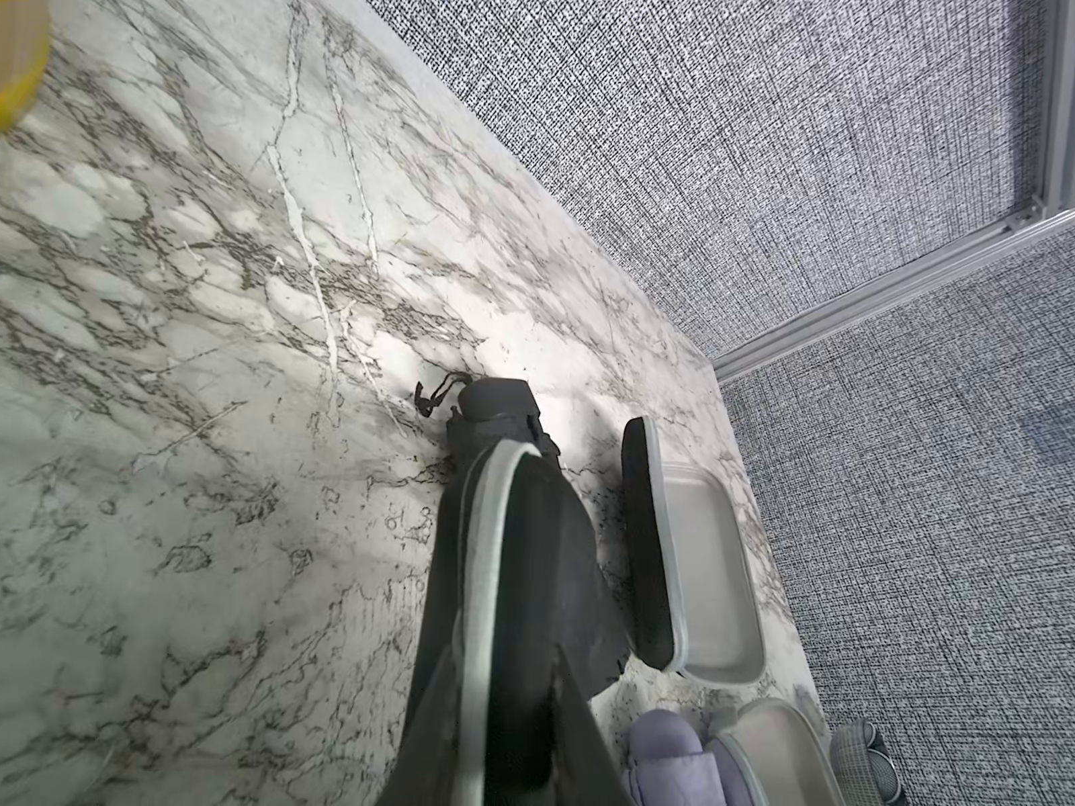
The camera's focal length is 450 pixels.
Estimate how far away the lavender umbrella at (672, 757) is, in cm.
24.8
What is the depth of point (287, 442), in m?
0.191
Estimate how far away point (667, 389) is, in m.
0.601
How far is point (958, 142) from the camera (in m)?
0.564
